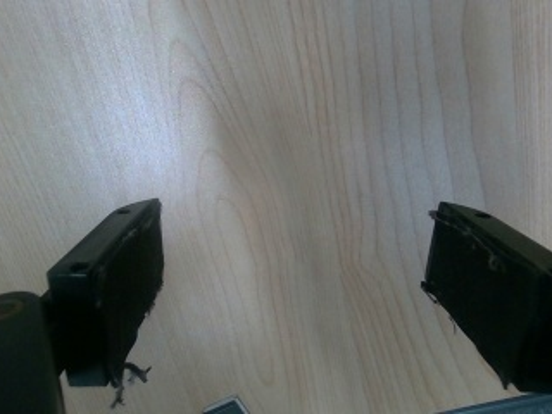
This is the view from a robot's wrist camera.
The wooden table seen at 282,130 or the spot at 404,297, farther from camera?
the spot at 404,297
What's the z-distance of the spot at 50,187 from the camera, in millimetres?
158 mm
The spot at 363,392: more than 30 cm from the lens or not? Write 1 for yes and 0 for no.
0
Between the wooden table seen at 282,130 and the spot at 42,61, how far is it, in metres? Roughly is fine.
0.10 m
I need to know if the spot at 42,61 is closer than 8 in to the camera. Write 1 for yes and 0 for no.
1
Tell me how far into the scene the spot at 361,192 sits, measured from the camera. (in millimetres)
170 mm
